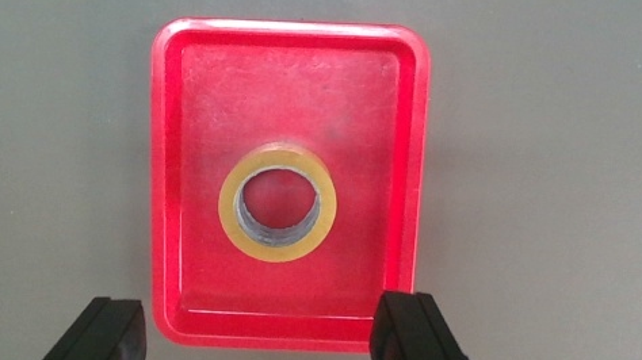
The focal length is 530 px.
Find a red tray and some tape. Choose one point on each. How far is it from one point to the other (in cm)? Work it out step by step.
Red tray: at (312, 103), depth ≈ 52.9 cm
Tape: at (263, 242), depth ≈ 50.8 cm
Offset in the image plane ≈ 14.5 cm
Depth offset = 52.9 − 50.8 = 2.1 cm
Distance = √(offset in the image plane² + depth offset²) = √(14.5² + 2.1²) = 14.7 cm
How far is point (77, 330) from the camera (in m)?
0.156
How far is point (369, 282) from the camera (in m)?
0.558
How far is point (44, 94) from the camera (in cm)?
53.4
